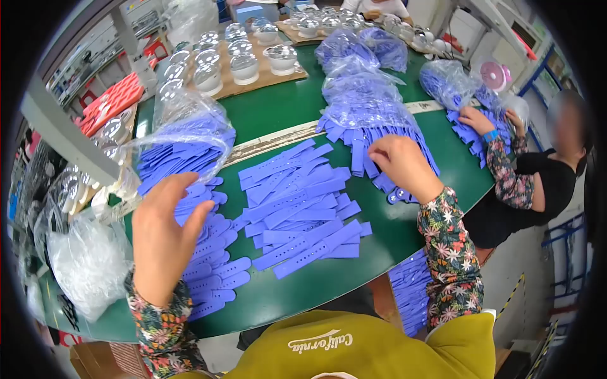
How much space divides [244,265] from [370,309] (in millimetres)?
342

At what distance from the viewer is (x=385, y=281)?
511 mm

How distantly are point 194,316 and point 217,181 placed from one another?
259mm

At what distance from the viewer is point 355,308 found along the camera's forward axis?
15.75 inches

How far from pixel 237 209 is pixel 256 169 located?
83 mm

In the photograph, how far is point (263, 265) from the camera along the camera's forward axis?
0.297 metres

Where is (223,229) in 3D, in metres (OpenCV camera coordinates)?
(-0.138, 0.054, 0.314)

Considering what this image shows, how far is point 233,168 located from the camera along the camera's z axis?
36.6cm

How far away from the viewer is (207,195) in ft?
1.056

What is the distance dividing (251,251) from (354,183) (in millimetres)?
278

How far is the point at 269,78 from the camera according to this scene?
45.3 centimetres

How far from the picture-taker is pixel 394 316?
0.494m

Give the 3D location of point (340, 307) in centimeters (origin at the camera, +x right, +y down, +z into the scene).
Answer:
(8.5, 24.9, 38.9)

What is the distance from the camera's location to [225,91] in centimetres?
43.9

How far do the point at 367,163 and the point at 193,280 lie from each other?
0.381m

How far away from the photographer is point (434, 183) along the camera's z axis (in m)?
0.226

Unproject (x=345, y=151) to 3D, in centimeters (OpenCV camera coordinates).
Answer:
(8.7, -9.7, 39.0)
